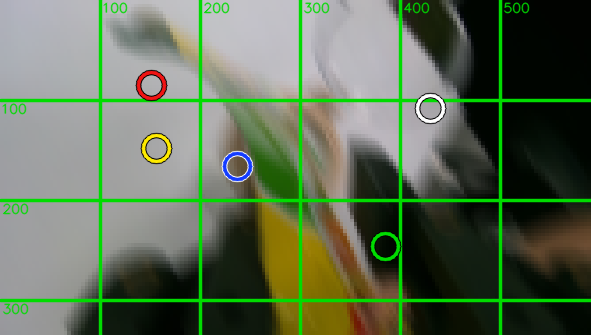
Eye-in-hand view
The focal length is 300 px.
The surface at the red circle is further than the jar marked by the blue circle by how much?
The depth gap between the jar marked by the blue circle and the farther surface at the red circle is 76 mm.

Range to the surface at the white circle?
The z-distance from the camera to the surface at the white circle is 177 mm.

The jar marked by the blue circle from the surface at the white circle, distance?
Straight-line distance, the jar marked by the blue circle to the surface at the white circle: 117 mm.

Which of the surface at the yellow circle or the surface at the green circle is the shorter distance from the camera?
Weighing the surface at the yellow circle against the surface at the green circle for camera distance, the nearer is the surface at the green circle.

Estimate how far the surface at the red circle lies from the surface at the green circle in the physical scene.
The direct distance between the surface at the green circle and the surface at the red circle works out to 234 mm.

